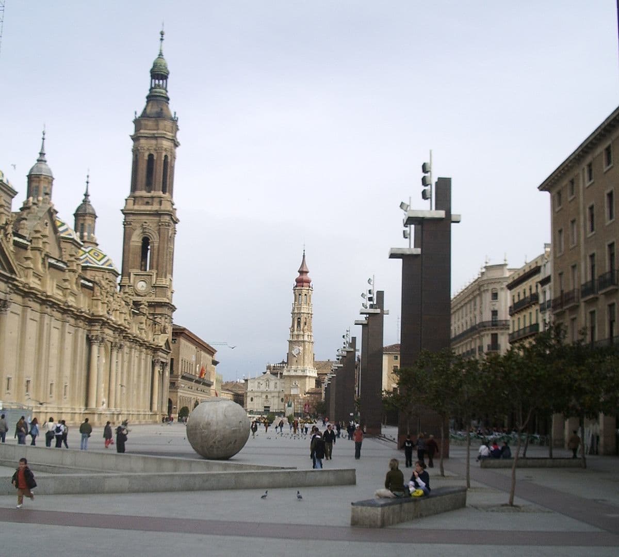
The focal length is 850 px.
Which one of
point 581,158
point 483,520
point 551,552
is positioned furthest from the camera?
point 581,158

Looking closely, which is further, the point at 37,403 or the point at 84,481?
the point at 37,403

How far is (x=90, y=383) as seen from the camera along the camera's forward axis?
68625mm

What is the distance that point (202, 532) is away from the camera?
14.0 metres

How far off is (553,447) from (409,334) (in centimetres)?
1640

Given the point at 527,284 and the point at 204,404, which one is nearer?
the point at 204,404

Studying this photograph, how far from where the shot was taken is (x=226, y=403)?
2812 cm

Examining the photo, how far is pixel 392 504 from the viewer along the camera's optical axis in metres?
15.5

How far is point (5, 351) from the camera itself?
5100 centimetres

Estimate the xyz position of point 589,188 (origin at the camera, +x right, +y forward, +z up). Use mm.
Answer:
(14172, 43062, 4537)

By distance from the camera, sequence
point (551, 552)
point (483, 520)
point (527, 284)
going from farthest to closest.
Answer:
1. point (527, 284)
2. point (483, 520)
3. point (551, 552)

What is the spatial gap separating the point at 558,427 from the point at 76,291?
3668cm

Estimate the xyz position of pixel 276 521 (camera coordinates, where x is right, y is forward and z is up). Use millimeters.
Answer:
(-610, 15625, -4447)

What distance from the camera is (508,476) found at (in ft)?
93.3

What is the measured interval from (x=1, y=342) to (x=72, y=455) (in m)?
26.7

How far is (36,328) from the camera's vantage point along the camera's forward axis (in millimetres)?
56781

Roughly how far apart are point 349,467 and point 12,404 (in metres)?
27.0

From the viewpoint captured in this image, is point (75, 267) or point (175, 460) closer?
point (175, 460)

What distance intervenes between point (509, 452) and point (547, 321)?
22.6 meters

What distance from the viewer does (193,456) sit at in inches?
1220

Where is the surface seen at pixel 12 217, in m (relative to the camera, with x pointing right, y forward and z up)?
(-20.63, 59.19, 4.26)

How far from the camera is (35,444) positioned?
1492 inches

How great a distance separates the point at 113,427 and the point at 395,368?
3651 cm
